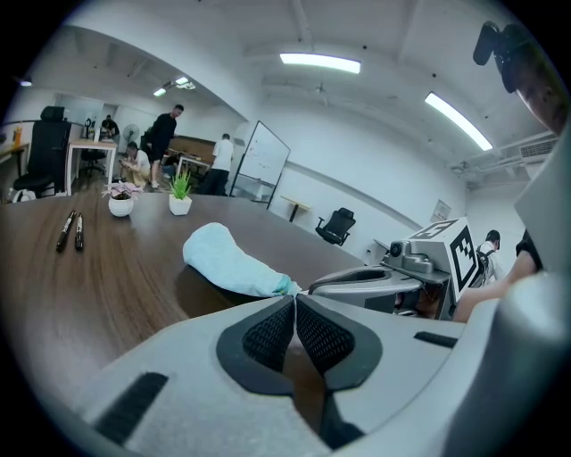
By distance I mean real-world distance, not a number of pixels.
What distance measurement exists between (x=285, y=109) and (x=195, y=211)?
3.63 metres

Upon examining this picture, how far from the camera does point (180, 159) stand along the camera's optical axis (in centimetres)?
246.6

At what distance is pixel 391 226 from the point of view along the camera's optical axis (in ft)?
8.12

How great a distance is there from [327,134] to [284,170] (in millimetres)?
1261

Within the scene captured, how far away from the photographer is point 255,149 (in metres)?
1.97

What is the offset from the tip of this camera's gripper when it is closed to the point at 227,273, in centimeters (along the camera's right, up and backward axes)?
(-10.4, -1.5, -8.0)

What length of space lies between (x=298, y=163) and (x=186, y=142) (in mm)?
4553

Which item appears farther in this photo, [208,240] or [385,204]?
[385,204]

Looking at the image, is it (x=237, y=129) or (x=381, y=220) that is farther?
(x=237, y=129)

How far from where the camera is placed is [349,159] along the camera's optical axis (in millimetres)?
2483

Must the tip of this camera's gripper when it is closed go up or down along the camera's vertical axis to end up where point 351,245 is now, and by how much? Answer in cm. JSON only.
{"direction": "down", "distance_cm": 30.6}

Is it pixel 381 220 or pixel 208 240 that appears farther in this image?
pixel 381 220

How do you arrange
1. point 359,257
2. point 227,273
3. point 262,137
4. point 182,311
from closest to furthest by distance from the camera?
point 182,311 < point 227,273 < point 262,137 < point 359,257

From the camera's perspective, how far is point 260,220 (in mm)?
569

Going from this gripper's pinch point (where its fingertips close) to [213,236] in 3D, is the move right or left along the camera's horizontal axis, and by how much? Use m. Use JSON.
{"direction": "left", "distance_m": 0.136}

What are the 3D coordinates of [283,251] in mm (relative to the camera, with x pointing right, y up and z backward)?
(-22, -69, -406)

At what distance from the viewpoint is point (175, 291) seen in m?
0.15

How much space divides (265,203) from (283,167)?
912 mm

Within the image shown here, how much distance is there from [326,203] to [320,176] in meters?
0.62

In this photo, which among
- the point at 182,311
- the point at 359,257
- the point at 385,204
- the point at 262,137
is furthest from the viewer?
the point at 359,257

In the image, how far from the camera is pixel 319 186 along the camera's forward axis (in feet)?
9.31

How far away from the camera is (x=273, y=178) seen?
2.80m

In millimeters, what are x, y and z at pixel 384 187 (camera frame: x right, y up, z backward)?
(1901, 835, -2367)

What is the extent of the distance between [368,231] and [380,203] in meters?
0.64

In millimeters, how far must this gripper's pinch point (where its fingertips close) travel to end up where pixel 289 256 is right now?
282

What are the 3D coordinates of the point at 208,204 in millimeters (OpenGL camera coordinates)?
(-324, 95, -479)

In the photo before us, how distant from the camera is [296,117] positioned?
260.8 centimetres
